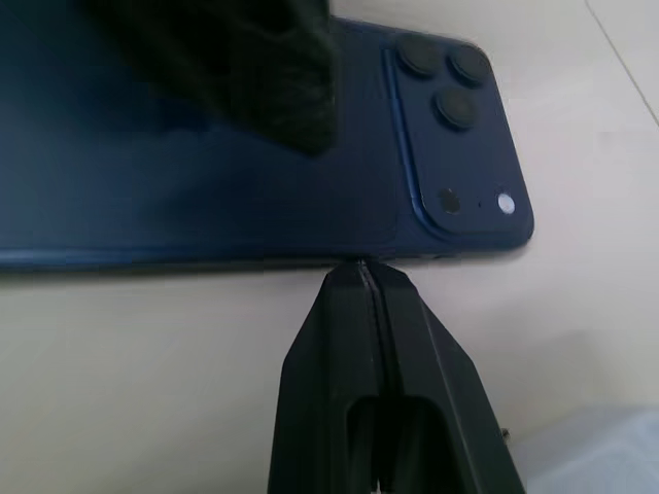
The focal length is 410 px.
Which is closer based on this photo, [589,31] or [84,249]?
[84,249]

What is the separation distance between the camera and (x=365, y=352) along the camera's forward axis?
62 millimetres

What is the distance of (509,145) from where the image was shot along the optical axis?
0.14m

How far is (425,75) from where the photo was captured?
13.0 centimetres

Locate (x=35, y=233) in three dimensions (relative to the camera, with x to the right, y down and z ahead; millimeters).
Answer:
(-58, -3, 81)

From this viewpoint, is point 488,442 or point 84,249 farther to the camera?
point 84,249

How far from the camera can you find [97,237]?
3.28 inches

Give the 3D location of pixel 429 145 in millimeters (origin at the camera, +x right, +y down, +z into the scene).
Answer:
(32, -30, 121)

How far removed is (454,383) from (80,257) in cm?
7.5

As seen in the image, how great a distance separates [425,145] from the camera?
4.76 inches

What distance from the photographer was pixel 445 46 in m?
0.14

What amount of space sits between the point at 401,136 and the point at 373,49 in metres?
0.04

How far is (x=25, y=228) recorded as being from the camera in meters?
0.08

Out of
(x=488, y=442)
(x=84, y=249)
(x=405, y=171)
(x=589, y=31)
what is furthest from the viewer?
(x=589, y=31)

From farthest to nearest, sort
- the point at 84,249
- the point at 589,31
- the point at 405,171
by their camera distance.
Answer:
1. the point at 589,31
2. the point at 405,171
3. the point at 84,249

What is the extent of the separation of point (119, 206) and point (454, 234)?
0.280 ft

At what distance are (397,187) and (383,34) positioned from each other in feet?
0.20

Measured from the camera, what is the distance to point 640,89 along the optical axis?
19.7 centimetres

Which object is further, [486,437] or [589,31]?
[589,31]

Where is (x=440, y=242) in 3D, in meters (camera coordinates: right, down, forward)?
(0.032, -0.001, 0.113)

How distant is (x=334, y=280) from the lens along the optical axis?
0.08m

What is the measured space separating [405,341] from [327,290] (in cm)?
1.7

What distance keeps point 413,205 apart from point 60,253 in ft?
0.28
